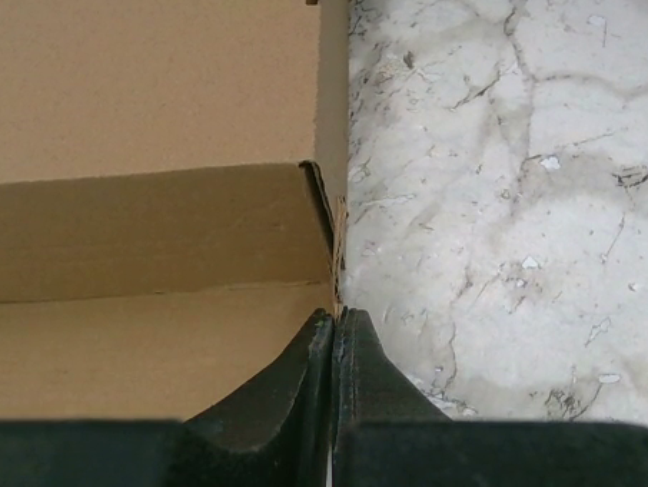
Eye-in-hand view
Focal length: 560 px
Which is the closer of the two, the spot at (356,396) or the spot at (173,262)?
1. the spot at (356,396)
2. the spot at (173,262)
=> 1
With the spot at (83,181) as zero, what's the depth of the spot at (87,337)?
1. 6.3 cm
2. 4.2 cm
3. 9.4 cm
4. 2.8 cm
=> 2
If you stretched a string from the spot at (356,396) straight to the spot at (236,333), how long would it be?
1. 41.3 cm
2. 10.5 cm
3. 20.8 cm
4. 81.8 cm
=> 2
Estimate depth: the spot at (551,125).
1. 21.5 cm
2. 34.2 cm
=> 1
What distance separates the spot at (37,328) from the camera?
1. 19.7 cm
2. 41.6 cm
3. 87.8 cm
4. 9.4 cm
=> 1
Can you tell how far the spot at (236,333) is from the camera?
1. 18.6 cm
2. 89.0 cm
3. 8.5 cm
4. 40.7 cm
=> 1
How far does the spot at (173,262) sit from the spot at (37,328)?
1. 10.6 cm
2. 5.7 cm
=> 2
